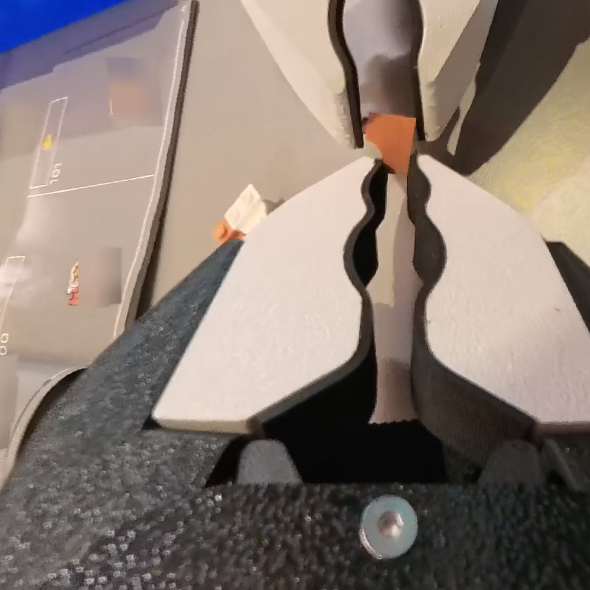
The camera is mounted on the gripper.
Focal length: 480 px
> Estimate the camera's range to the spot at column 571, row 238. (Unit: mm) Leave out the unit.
116
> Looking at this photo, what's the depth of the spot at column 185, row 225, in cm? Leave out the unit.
22
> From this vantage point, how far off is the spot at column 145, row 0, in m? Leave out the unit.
0.26
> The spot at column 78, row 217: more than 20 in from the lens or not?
No.
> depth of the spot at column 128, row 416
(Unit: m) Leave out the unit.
0.07
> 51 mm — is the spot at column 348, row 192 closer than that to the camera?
No.
